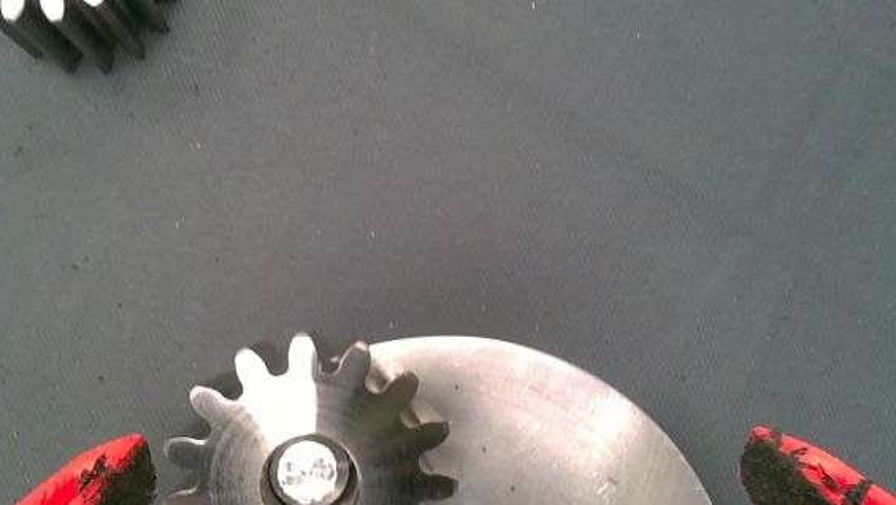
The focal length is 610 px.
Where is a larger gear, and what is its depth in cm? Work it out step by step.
Pixel: (310, 491)
Opposite edges: (197, 480), (452, 480)
Size in the image = 452 - 197 = 255 px
Physical size ≈ 4.3 cm
Distance = focal length × physical size / size in the image = 610 × 4.3 / 255 = 10.3 cm
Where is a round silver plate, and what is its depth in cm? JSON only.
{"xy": [570, 475], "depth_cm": 13.7}
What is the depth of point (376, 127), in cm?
14.3
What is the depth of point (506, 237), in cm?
14.5
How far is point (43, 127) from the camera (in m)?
0.138
